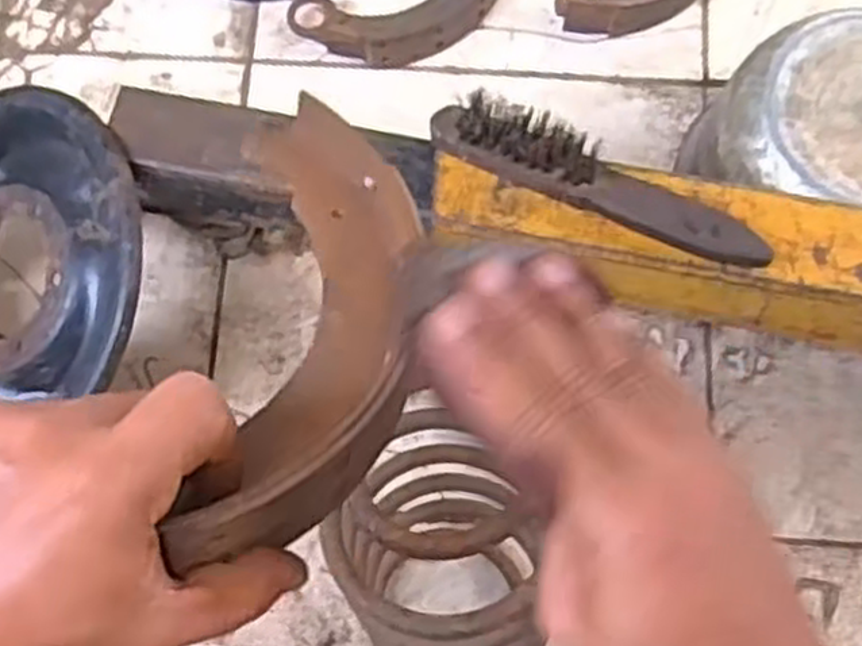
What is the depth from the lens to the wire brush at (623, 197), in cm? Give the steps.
Edges: (431, 117), (772, 251)
Actual span across the line of sight ≈ 23.9 cm
Span in pixels = √((772 - 431)² + (251 - 117)²) = 366 px
Focal length ≈ 1000 px
Depth = focal length · actual span / span in pixels = 1000 · 23.9 / 366 = 65.3 cm
